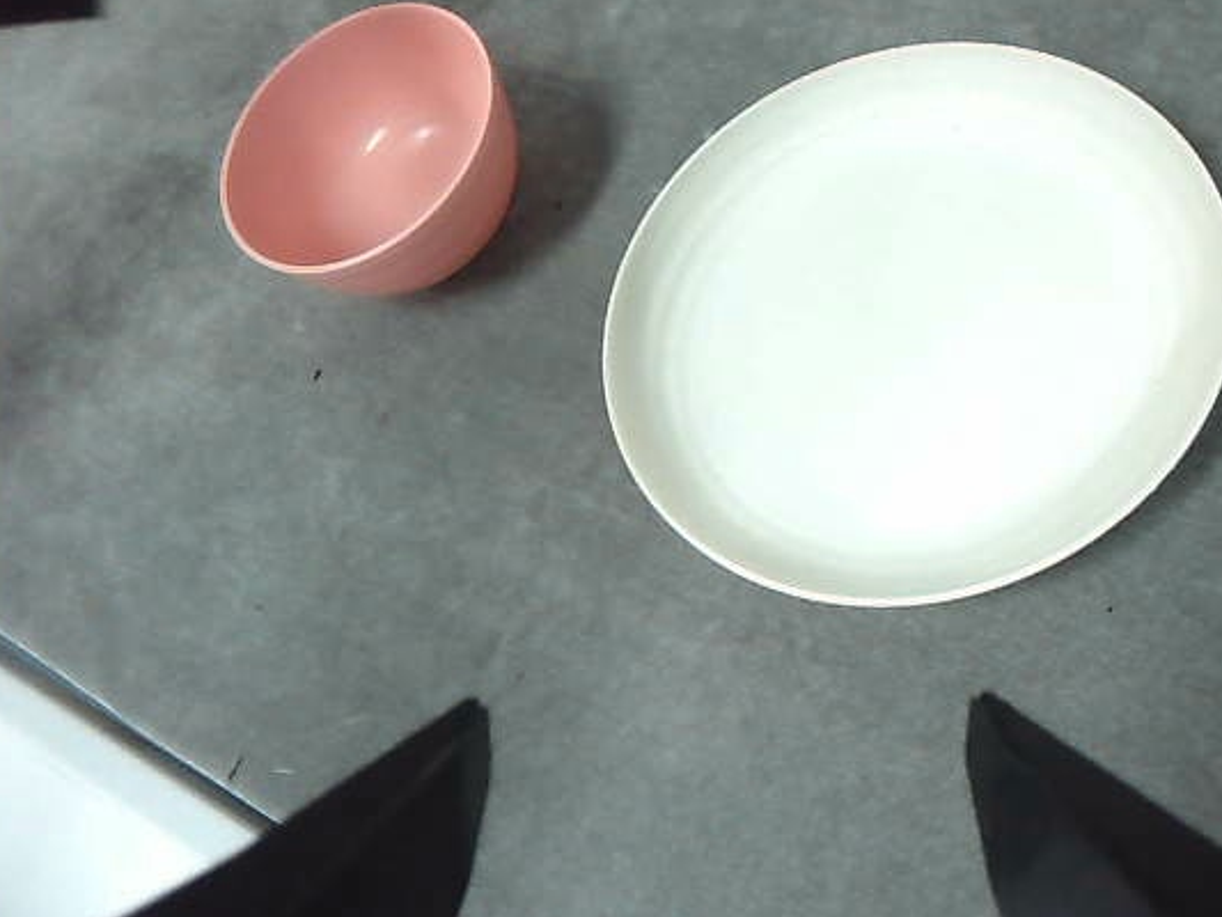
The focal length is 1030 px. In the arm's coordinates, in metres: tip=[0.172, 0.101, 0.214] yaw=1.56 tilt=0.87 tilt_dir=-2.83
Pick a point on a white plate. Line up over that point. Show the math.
White plate: pixel (925, 308)
Spot straight below the gripper: (971, 870)
Error right in the picture ≈ 0.003 m
Error up in the picture ≈ 0.178 m
Picture right, in the arm's axes = (cos(yaw), sin(yaw)) = (cos(1.56), sin(1.56)) = (0.011, 1.000)
Picture up, in the arm's axes = (-sin(yaw), cos(yaw)) = (-1.000, 0.011)
Move = error right × picture right + error up × picture up = 0.003 × (0.011, 1.000) + 0.178 × (-1.000, 0.011) = (-0.178, 0.005) m
New position = tip + move = (0.172, 0.101) + (-0.178, 0.005) = (-0.006, 0.106) m
Length of the move = √((-0.178)² + 0.005²) = 0.178 m
Lined up to begin with (within 0.02 m)? 0.178 ≥ 0.02, so no
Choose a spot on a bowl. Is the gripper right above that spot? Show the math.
Bowl: pixel (370, 154)
Spot straight below the gripper: (971, 870)
Error right in the picture ≈ -0.223 m
Error up in the picture ≈ 0.293 m
Picture right, in the arm's axes = (cos(yaw), sin(yaw)) = (cos(1.56), sin(1.56)) = (0.011, 1.000)
Picture up, in the arm's axes = (-sin(yaw), cos(yaw)) = (-1.000, 0.011)
Move = error right × picture right + error up × picture up = -0.223 × (0.011, 1.000) + 0.293 × (-1.000, 0.011) = (-0.295, -0.220) m
New position = tip + move = (0.172, 0.101) + (-0.295, -0.220) = (-0.123, -0.119) m
Length of the move = √((-0.295)² + (-0.220)²) = 0.368 m
Lined up (within 0.02 m)? 0.368 ≥ 0.02, so no
